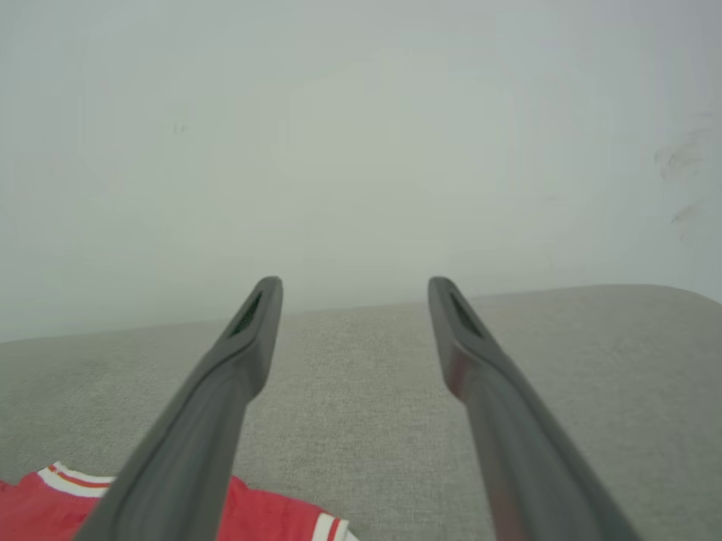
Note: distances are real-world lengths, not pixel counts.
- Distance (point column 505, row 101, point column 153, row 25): 51.8 cm
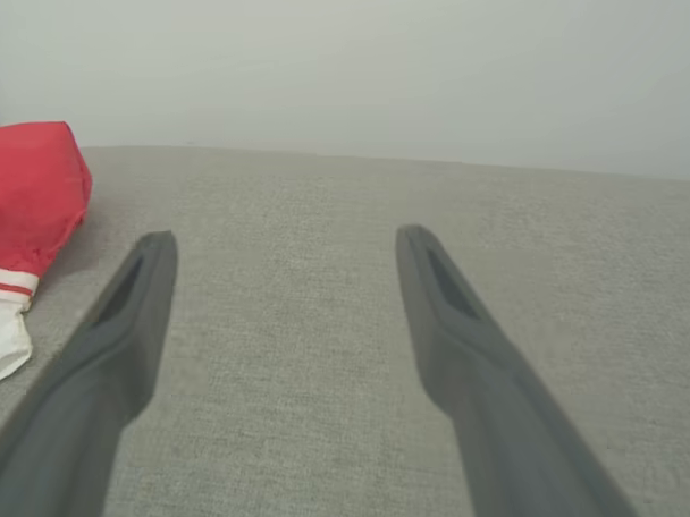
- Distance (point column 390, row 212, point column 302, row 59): 31.7 cm
